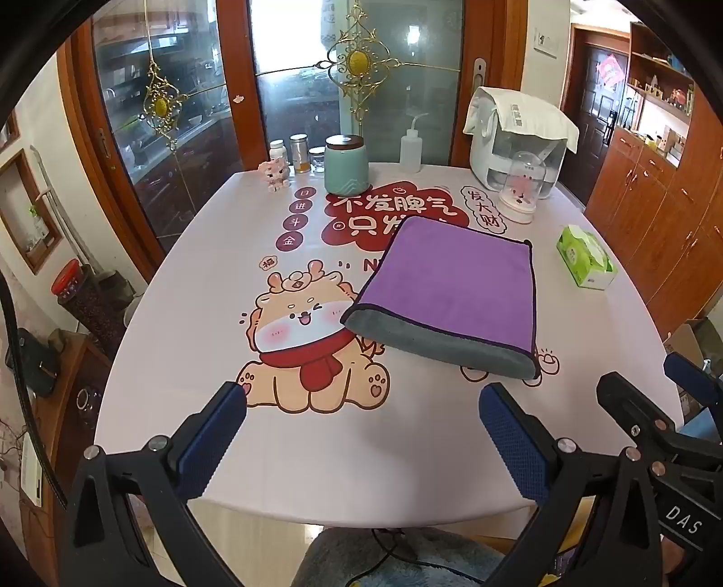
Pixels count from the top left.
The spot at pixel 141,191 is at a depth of 87.2 cm.
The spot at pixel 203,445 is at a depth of 7.2 cm.
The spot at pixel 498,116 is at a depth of 49.1 cm.
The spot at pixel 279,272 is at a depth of 48.5 cm.
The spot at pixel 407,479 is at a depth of 27.4 cm.
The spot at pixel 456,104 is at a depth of 65.1 cm.
